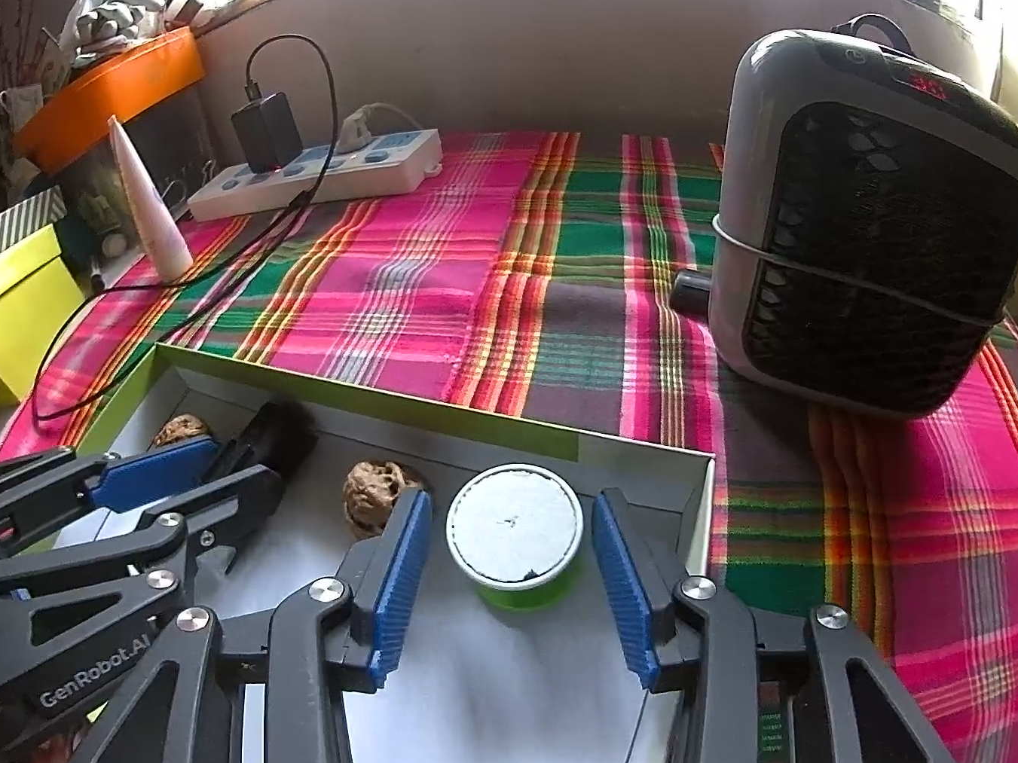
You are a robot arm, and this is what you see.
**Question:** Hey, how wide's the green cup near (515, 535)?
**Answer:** Looks like 3.4 cm.

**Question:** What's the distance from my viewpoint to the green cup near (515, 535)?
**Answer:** Maybe 10.7 cm.

